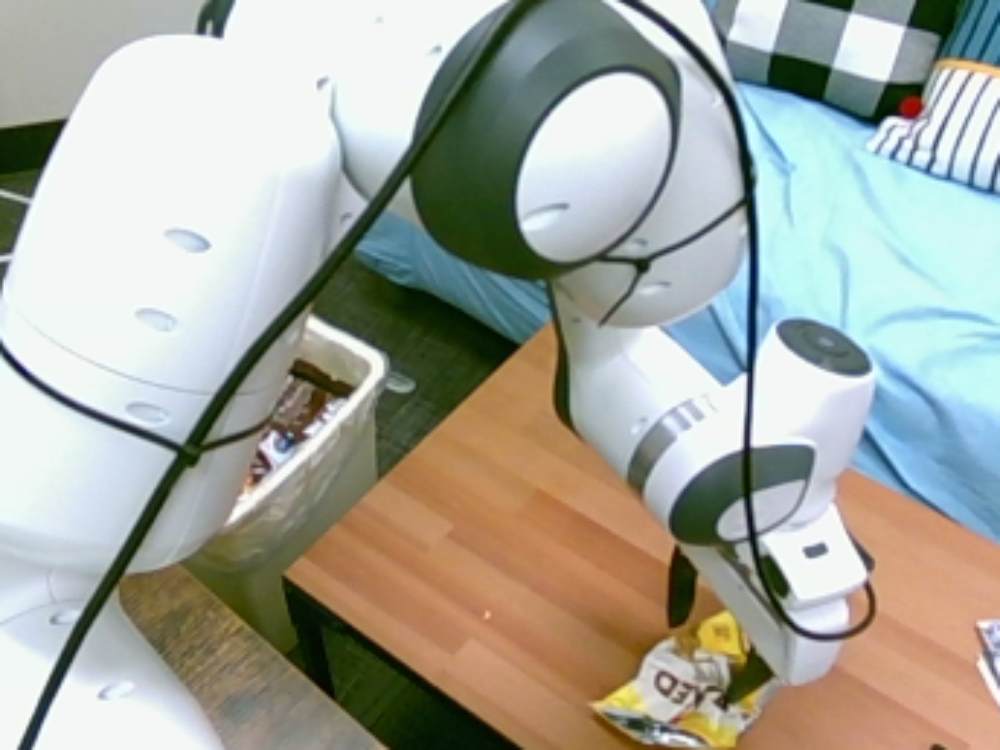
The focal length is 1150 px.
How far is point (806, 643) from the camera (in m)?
0.814
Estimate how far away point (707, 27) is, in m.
0.490
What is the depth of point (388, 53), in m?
0.407
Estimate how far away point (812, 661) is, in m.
0.827
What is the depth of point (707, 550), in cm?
91.6
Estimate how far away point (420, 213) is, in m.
0.424
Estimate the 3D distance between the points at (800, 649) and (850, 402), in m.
0.190
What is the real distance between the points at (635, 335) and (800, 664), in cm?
27.0
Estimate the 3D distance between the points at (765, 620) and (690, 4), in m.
0.518
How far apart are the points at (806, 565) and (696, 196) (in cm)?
38.2
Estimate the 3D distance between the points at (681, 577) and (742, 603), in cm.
9.8
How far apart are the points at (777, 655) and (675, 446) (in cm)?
22.3
